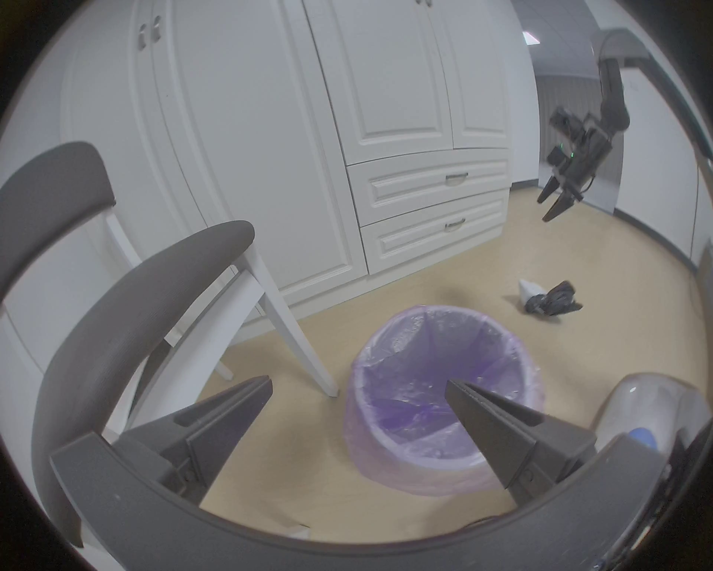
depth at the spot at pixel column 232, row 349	25.0 inches
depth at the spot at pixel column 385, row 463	6.4 inches
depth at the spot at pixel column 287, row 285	23.5 inches
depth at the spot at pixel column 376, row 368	10.0 inches
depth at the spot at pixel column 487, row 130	20.7 inches
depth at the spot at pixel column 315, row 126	15.2 inches
